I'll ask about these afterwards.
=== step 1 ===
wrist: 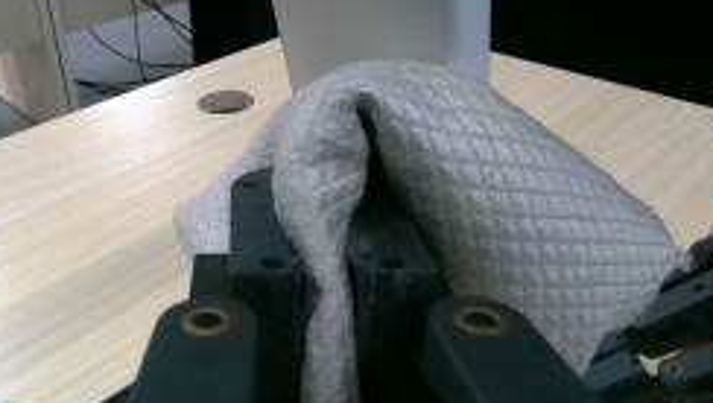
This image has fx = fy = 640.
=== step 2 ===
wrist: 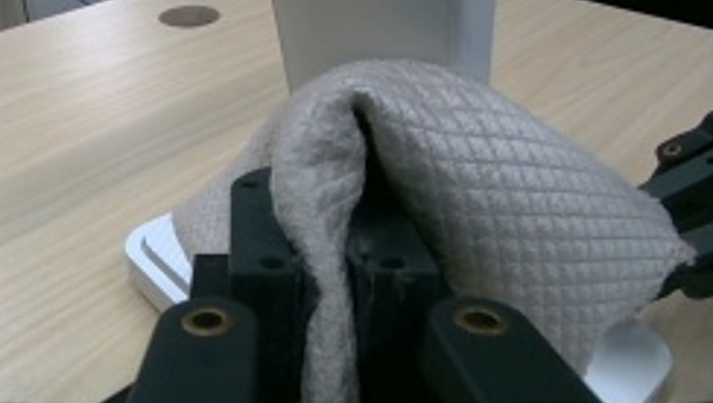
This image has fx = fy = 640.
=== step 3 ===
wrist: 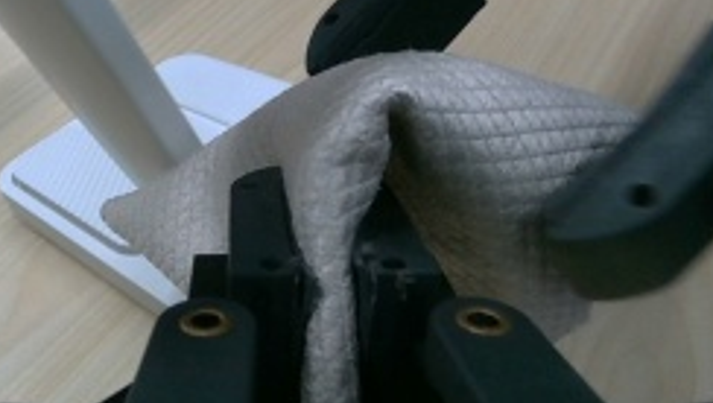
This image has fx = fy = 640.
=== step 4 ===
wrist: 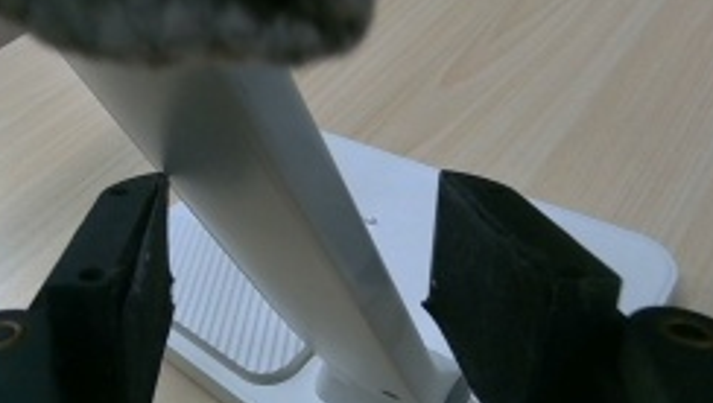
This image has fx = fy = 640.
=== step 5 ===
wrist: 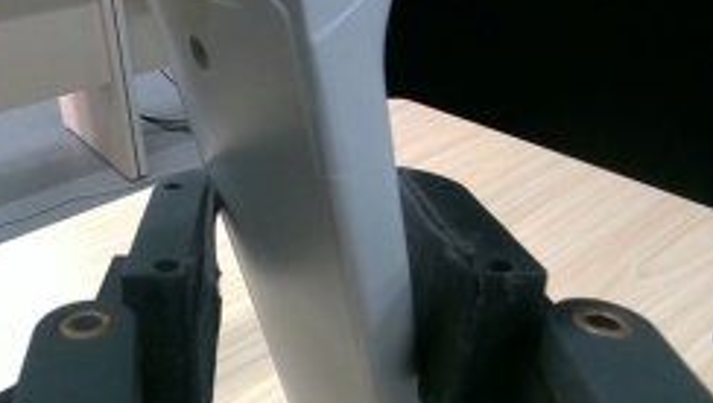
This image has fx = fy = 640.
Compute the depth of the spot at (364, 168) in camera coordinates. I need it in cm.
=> approximately 9.3 centimetres
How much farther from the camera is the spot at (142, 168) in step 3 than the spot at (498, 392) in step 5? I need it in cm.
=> 7.0 centimetres
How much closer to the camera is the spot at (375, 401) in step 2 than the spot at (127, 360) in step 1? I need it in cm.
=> 21.2 centimetres
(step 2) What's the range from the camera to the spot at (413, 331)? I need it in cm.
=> approximately 8.3 centimetres
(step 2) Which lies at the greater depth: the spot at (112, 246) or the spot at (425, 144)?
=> the spot at (112, 246)
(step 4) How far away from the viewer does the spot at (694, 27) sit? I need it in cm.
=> approximately 33.2 centimetres
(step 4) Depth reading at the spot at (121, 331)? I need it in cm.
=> approximately 7.3 centimetres
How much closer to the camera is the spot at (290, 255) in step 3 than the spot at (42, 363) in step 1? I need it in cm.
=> 20.9 centimetres
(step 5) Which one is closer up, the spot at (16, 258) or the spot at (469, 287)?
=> the spot at (469, 287)
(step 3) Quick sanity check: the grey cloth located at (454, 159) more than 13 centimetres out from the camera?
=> no
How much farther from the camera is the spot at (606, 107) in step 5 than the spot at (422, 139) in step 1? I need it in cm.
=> 122.9 centimetres
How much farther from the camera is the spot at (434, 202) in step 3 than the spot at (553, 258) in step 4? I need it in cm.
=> 2.0 centimetres
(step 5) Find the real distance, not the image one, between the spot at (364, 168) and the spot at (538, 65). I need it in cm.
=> approximately 136.8 centimetres
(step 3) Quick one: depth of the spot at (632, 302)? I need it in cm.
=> approximately 21.3 centimetres
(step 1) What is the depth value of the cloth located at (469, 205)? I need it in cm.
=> approximately 9.4 centimetres
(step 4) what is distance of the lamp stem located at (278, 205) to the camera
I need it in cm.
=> approximately 9.8 centimetres
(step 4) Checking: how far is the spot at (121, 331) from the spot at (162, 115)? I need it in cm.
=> approximately 4.4 centimetres
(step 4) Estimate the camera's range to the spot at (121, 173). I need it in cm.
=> approximately 31.3 centimetres
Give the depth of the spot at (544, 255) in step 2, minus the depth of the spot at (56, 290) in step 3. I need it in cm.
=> -13.2 centimetres
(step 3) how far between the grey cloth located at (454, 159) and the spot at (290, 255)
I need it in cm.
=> approximately 2.8 centimetres
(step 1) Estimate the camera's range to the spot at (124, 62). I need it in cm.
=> approximately 230.9 centimetres
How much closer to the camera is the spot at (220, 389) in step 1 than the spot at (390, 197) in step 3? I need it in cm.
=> 3.6 centimetres
